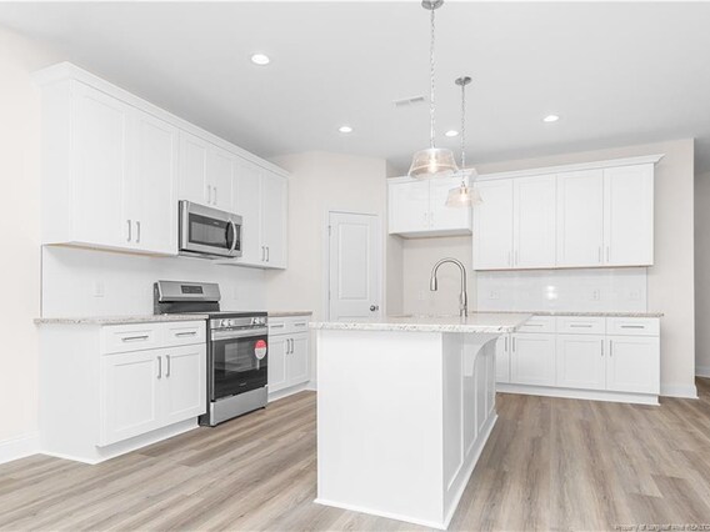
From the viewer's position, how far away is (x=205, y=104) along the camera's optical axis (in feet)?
13.1

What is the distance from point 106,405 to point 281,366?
6.49 feet

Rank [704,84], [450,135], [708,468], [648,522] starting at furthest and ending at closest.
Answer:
[450,135]
[704,84]
[708,468]
[648,522]

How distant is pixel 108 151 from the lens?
318 cm

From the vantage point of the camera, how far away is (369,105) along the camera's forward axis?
160 inches

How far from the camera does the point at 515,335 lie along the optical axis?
16.5ft

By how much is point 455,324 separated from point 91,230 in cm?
242

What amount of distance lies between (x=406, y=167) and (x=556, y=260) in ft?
7.13

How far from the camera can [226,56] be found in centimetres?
321

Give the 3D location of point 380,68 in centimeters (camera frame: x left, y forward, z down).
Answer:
(-18, 338, -142)

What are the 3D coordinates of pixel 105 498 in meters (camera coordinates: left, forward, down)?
(1.25, 2.34, 1.17)

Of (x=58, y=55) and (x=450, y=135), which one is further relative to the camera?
(x=450, y=135)

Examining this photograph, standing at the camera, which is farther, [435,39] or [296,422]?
[296,422]

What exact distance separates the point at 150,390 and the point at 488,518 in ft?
7.30

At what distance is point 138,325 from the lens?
3.06 m

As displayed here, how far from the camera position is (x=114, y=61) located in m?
3.25

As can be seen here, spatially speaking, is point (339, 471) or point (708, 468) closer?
point (339, 471)

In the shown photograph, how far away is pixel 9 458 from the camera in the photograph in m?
2.81

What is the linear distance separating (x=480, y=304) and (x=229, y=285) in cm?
296

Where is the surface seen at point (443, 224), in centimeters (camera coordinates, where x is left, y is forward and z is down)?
(-102, 545, -48)

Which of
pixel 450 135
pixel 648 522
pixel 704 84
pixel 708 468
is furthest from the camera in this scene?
pixel 450 135

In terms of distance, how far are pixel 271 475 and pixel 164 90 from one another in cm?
296

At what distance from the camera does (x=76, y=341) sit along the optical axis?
9.45 ft
